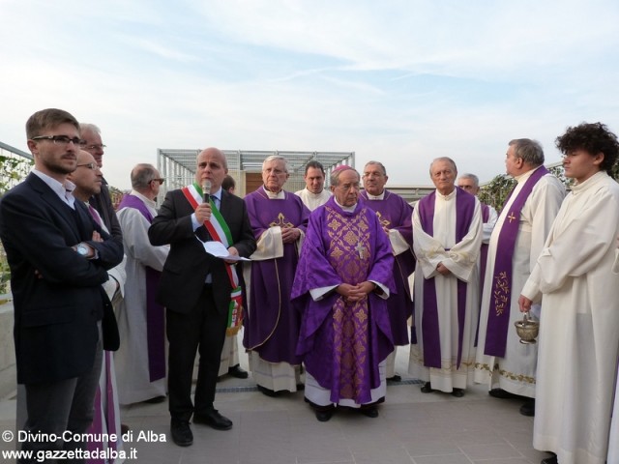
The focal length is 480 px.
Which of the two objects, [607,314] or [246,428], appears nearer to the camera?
[607,314]

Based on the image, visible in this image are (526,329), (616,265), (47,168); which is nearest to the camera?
(47,168)

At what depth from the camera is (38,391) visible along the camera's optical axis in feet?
6.76

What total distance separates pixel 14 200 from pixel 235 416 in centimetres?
260

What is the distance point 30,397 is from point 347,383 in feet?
7.79

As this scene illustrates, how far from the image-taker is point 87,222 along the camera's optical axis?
2342 millimetres

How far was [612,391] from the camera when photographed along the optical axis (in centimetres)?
283

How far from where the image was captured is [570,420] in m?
2.89

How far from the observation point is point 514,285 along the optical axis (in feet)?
13.6

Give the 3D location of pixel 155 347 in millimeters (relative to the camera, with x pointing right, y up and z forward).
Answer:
(-1343, -1006, 4156)

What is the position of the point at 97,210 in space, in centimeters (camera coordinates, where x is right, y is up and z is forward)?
(-132, 14, 297)

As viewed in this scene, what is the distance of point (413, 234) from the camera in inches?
181

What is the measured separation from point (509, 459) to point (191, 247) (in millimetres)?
2579

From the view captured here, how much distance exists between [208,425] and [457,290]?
2490 millimetres

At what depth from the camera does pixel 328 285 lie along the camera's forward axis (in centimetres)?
377

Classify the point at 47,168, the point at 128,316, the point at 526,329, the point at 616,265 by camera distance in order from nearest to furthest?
1. the point at 47,168
2. the point at 616,265
3. the point at 526,329
4. the point at 128,316

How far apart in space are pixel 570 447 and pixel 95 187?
10.5 feet

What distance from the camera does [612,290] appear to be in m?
2.83

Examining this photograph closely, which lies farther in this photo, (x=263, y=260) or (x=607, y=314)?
(x=263, y=260)

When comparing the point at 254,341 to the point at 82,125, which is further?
the point at 254,341

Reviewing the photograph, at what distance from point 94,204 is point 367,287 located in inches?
81.5

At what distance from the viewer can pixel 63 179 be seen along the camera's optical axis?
221 cm

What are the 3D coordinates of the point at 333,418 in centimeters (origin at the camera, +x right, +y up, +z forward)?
(19, -151, 387)
